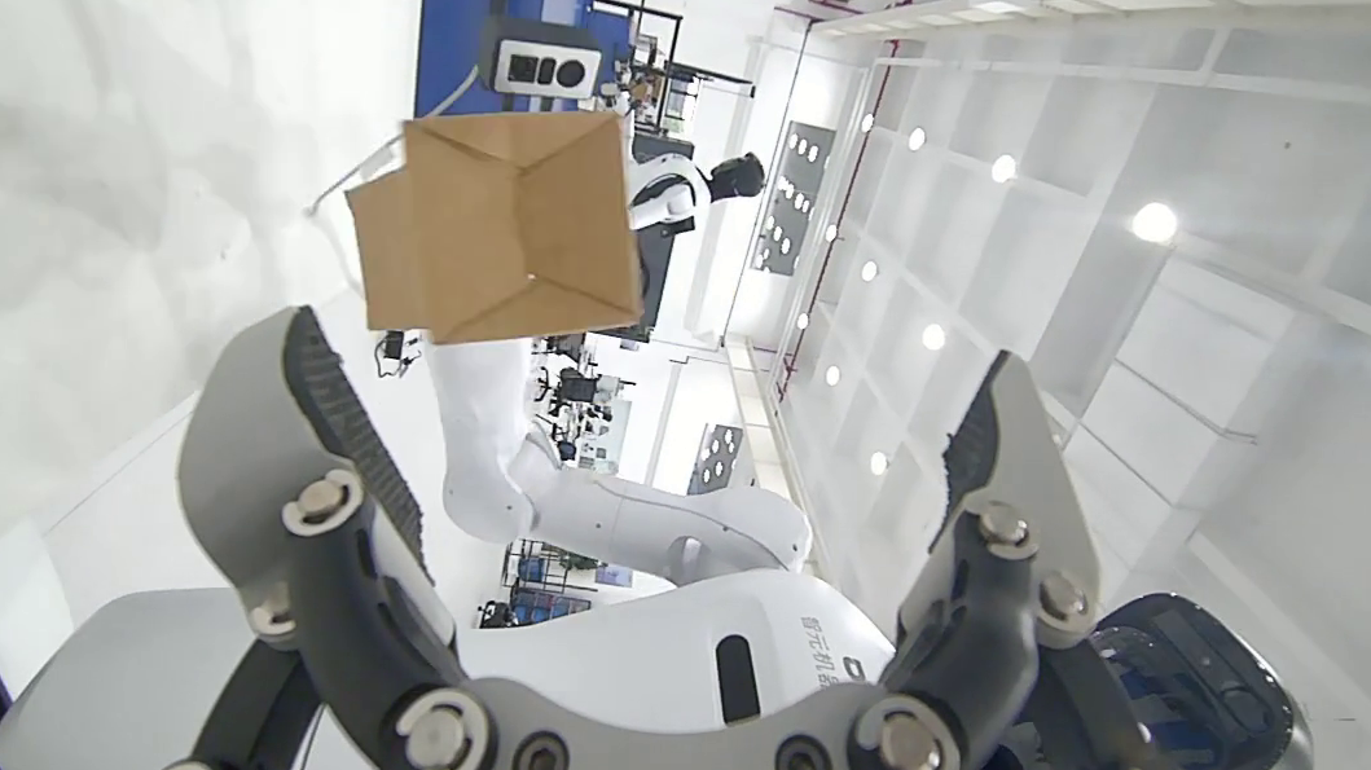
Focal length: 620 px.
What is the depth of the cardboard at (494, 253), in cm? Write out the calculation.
Physical span ≈ 8.4 cm
Edge pixels: (482, 115), (503, 338)
Apparent span = √((503 - 482)² + (338 - 115)²) = 224 px
Distance = focal length × physical span / apparent span = 620 × 8.4 / 224 = 23.2 cm
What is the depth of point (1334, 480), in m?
3.213
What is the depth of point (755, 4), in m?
7.161
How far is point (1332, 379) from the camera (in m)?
3.325
